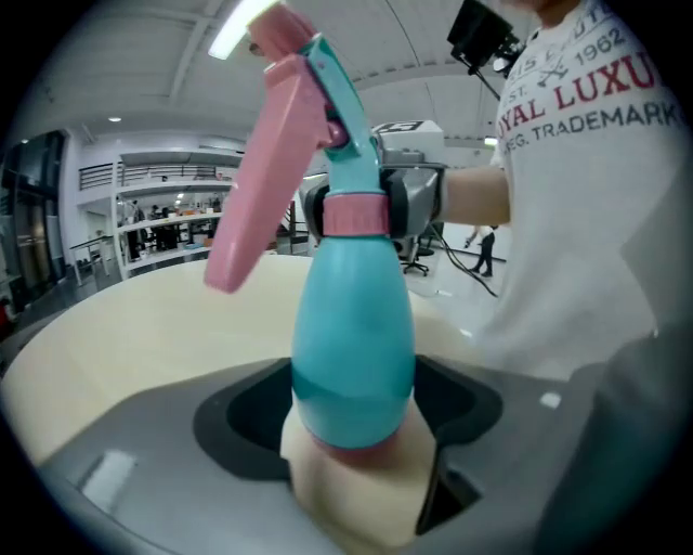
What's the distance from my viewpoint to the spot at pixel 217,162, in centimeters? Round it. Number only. 172
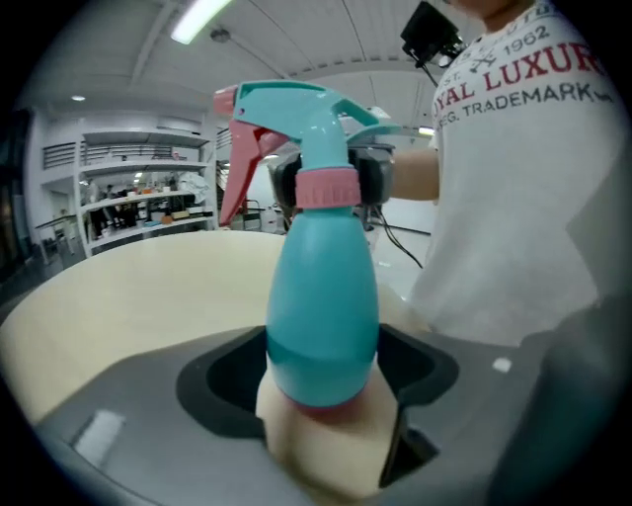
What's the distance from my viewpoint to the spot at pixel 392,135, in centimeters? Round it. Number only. 314
